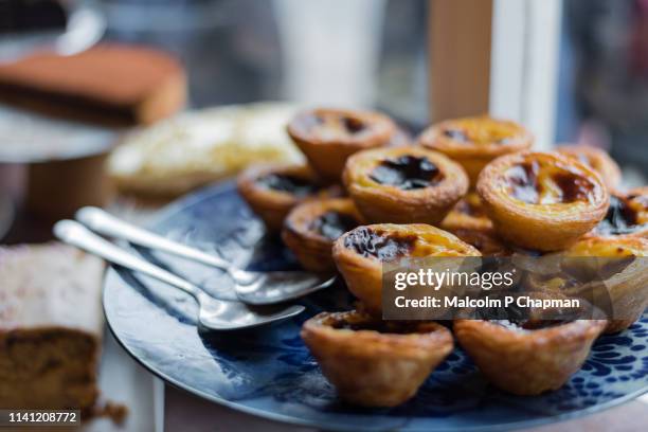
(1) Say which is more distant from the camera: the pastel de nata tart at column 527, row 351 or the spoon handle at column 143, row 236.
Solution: Probably the spoon handle.
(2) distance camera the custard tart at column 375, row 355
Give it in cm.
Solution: I'd estimate 57 centimeters.
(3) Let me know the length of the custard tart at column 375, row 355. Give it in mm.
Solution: Around 65 millimeters, longest side.
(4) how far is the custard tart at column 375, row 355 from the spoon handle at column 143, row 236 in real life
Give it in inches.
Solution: Roughly 9 inches.
